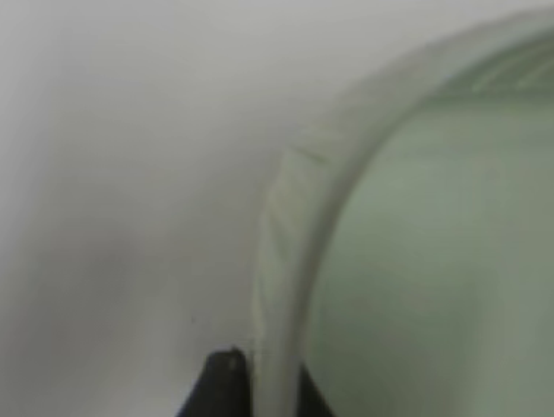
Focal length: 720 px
Checking: how far is pixel (x=391, y=60) from my camera right now? Give it in centimeters. Answer: The camera is 23.6 cm from pixel (x=391, y=60).
At what distance from the camera does pixel (x=497, y=389) appear? Give it in centimeters. Answer: Close to 19.5 cm.
Do you think pixel (x=255, y=117) or pixel (x=414, y=139) is closer to the camera? Answer: Pixel (x=414, y=139) is closest.
depth from camera for pixel (x=10, y=53)
Give it in centimeters. Answer: Estimated at 20.3 cm.
How far from the camera would you say pixel (x=236, y=25) is? Give it in centimeters. Answer: Approximately 21.9 cm.
is pixel (x=393, y=319) further away than 40 cm from cam Answer: No.
